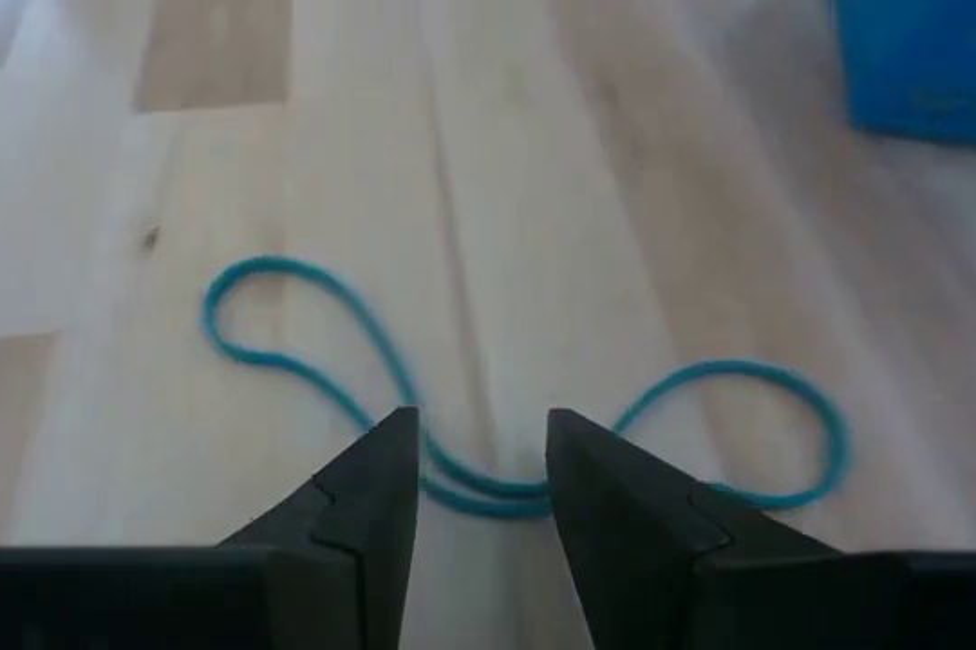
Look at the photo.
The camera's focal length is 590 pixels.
What's the z-distance of the blue bin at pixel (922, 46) from the camera? Answer in a sentence.
Answer: From the lens, the blue bin is about 13.8 centimetres away.
how far left-right is the blue bin relative to the hand
Answer in a sentence.
Answer: With respect to the gripper tips, the lateral displacement of the blue bin is 10.6 centimetres right.
